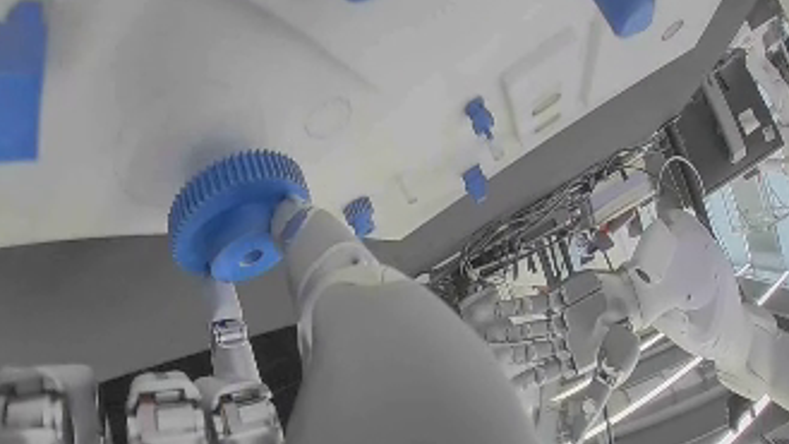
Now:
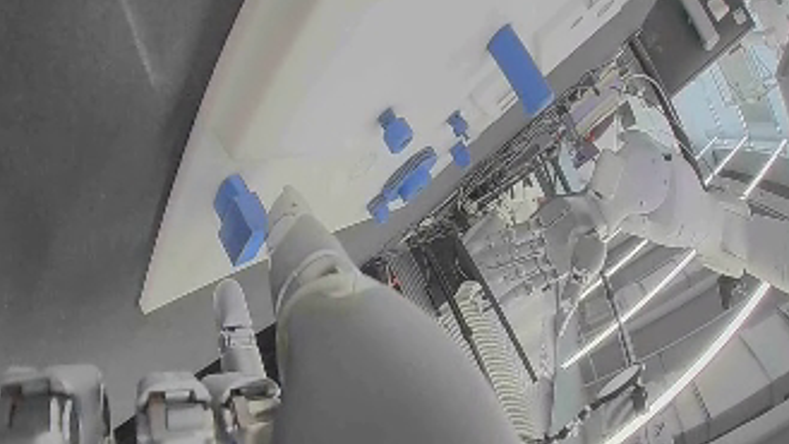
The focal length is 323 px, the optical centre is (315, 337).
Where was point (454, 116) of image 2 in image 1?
[478, 103]
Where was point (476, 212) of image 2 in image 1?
[476, 281]
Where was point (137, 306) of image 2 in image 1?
out of view
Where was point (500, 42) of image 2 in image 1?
out of view
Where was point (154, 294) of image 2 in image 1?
out of view
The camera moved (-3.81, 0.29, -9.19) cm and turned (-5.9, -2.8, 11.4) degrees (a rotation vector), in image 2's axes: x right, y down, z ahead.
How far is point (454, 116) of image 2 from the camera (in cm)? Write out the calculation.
Same point in image 1: (478, 103)
Lens distortion: too large to triangulate
Depth ≈ 23.3 cm
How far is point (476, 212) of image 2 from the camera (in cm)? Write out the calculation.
Same point in image 1: (476, 281)
Lens distortion: too large to triangulate
Depth ≈ 84.5 cm
